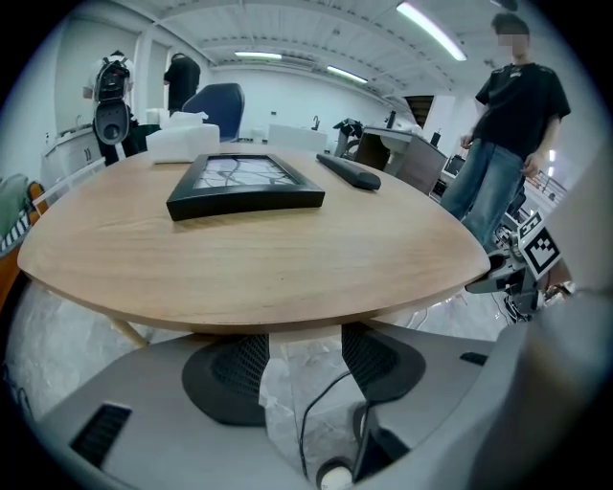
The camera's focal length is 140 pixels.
point (396, 311) depth ... 0.069 m
camera-to-point (293, 169) distance ... 0.148 m
closer one (point (281, 211), point (308, 149)) ... Point (281, 211)
depth reading for point (291, 194) ... 0.101 m
